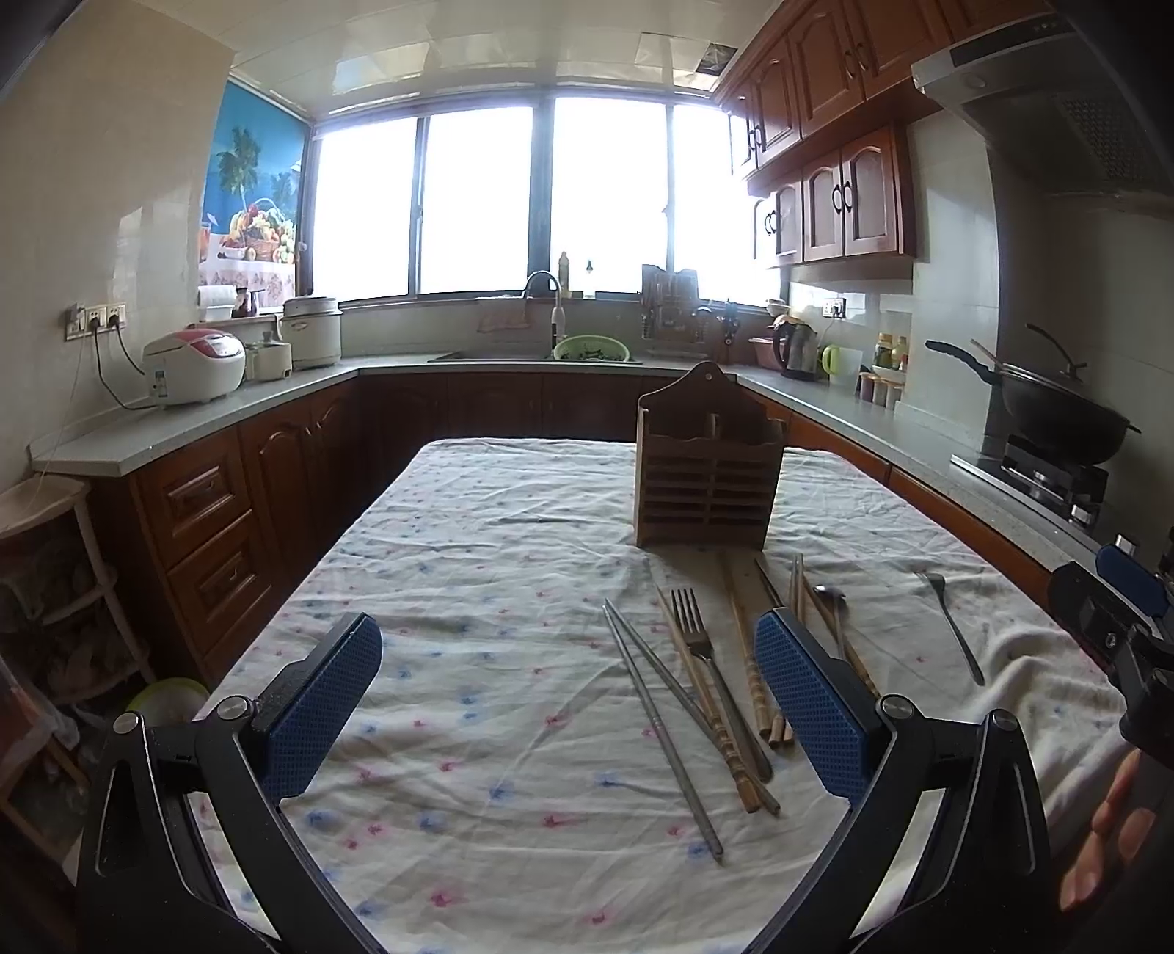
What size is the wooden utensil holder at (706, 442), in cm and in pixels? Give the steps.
Real size ≈ 19.1 cm
Edges: (707, 544), (713, 363)
Size in the image = sqrt((713 - 707)^2 + (544 - 363)^2) = 181 px
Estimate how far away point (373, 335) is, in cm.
209.2
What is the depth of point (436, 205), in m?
2.02
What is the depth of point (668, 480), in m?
0.43
